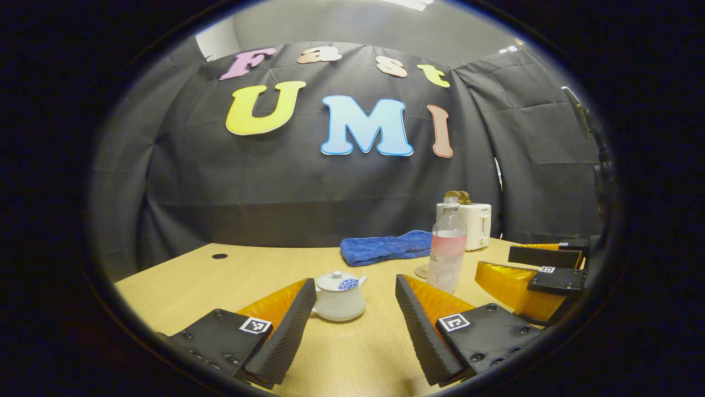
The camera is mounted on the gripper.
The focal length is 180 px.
distance from camera to pixel x=248, y=312? A rough figure will do. 7 centimeters
camera to pixel x=400, y=321 longer than camera to pixel x=442, y=227? Return a boolean. false
distance camera pixel x=230, y=122
A rough figure will do. 55 centimeters
More than 40 centimeters between the camera and pixel x=244, y=117? Return a boolean. true
